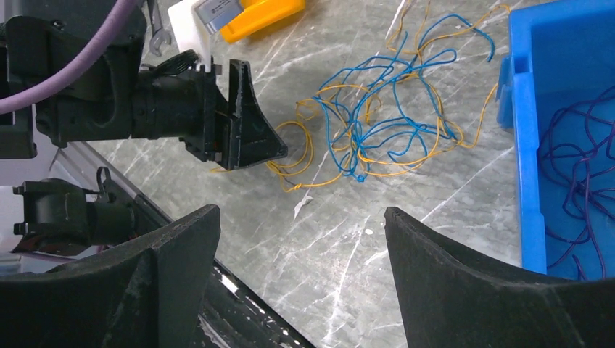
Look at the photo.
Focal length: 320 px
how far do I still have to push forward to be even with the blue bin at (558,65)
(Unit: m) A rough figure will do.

0.12 metres

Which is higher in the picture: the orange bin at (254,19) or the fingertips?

the orange bin at (254,19)

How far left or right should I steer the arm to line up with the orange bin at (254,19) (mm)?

left 70 millimetres

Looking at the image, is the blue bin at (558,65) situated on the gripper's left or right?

right

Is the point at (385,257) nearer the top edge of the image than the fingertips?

no

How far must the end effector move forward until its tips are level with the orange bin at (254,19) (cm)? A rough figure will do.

32 centimetres

